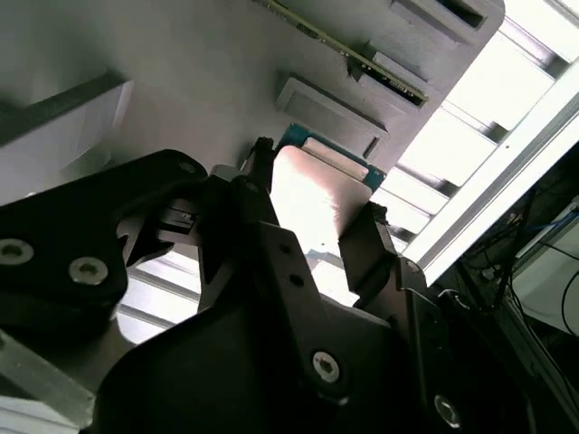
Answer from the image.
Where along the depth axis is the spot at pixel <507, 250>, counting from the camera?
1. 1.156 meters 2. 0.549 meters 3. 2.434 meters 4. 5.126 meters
1

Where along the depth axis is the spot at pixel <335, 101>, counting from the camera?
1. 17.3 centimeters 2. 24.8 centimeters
1

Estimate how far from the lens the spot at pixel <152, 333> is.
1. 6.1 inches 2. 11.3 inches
2

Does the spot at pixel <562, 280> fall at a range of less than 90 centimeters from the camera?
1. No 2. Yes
1

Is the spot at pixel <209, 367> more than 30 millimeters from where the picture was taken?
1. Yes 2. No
1

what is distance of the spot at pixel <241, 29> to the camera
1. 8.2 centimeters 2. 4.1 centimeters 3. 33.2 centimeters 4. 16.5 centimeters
4

